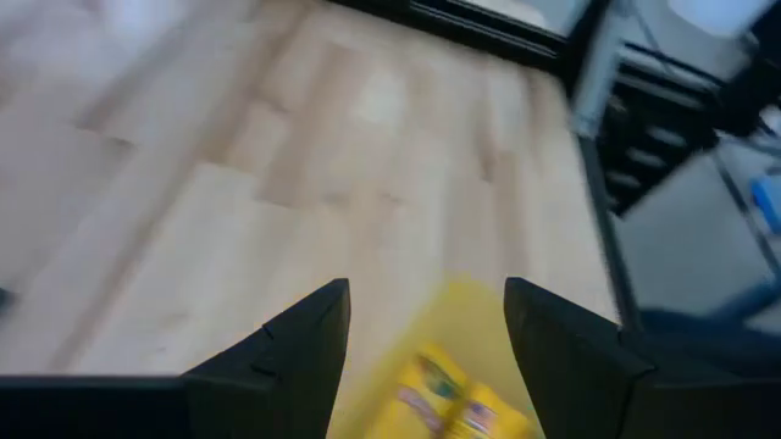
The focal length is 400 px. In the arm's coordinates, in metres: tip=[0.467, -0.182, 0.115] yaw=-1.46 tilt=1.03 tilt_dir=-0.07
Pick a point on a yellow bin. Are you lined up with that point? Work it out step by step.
Yellow bin: at (459, 322)
Going straight down, the gripper lands at: (347, 401)
Gap right in the image ~ 0.067 m
Gap up in the image ~ 0.049 m
Image right, in the arm's axes = (cos(yaw), sin(yaw)) = (cos(-1.46), sin(-1.46)) = (0.111, -0.994)
Image up, in the arm's axes = (-sin(yaw), cos(yaw)) = (0.994, 0.111)
Move = gap right * image right + gap up * image up = 0.067 * (0.111, -0.994) + 0.049 * (0.994, 0.111) = (0.056, -0.061) m
Target = tip + move = (0.467, -0.182) + (0.056, -0.061) = (0.523, -0.243) m
Length of the move = sqrt(0.056**2 + (-0.061)**2) = 0.083 m
Lined up (within 0.02 m)? 0.083 >= 0.02, so no
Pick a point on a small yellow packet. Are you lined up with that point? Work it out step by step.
Small yellow packet: at (416, 414)
Going straight down, the gripper lands at: (347, 401)
Gap right in the image ~ 0.034 m
Gap up in the image ~ -0.007 m
Image right, in the arm's axes = (cos(yaw), sin(yaw)) = (cos(-1.46), sin(-1.46)) = (0.111, -0.994)
Image up, in the arm's axes = (-sin(yaw), cos(yaw)) = (0.994, 0.111)
Move = gap right * image right + gap up * image up = 0.034 * (0.111, -0.994) + (-0.007) * (0.994, 0.111) = (-0.003, -0.035) m
Target = tip + move = (0.467, -0.182) + (-0.003, -0.035) = (0.464, -0.217) m
Length of the move = sqrt((-0.003)**2 + (-0.035)**2) = 0.035 m
Lined up (within 0.02 m)? 0.035 >= 0.02, so no
